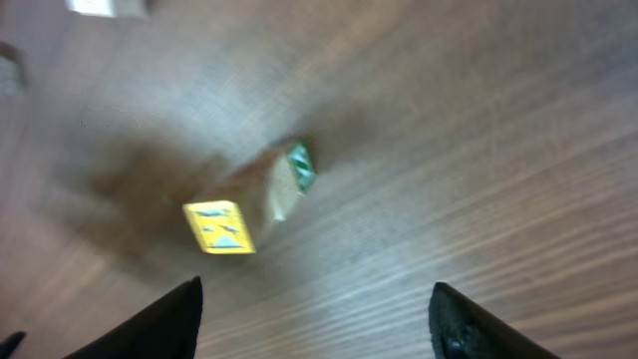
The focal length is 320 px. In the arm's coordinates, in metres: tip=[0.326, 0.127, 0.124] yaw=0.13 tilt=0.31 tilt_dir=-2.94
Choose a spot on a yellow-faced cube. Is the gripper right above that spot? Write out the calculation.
Yellow-faced cube: pixel (215, 219)
Going straight down, the gripper lands at: (379, 147)
Offset right in the image ~ -0.064 m
Offset up in the image ~ -0.014 m
Image right, in the arm's axes = (cos(yaw), sin(yaw)) = (cos(0.13), sin(0.13)) = (0.992, 0.130)
Image up, in the arm's axes = (-sin(yaw), cos(yaw)) = (-0.130, 0.992)
Move = offset right * image right + offset up * image up = -0.064 * (0.992, 0.130) + (-0.014) * (-0.130, 0.992) = (-0.062, -0.022) m
Goal = tip + move = (0.326, 0.127) + (-0.062, -0.022) = (0.264, 0.105) m
Length of the move = sqrt((-0.062)**2 + (-0.022)**2) = 0.066 m
Lined up (within 0.02 m)? 0.066 >= 0.02, so no
